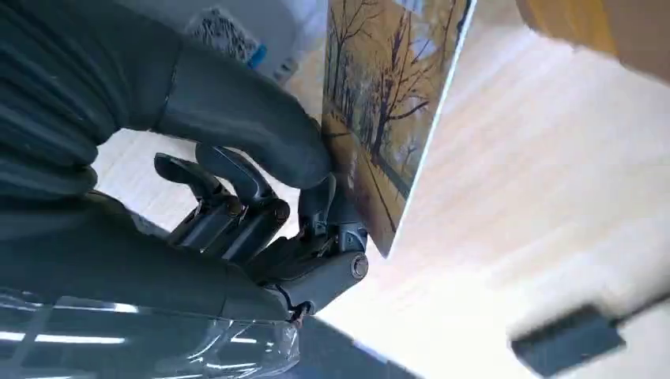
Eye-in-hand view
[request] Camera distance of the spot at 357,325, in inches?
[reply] 10 in
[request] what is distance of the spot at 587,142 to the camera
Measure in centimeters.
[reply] 18 cm
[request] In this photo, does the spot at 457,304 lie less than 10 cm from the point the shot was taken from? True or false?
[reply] false
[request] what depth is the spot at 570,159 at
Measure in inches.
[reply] 7 in
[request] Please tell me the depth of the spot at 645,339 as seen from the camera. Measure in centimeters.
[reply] 28 cm
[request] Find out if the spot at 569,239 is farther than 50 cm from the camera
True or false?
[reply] false
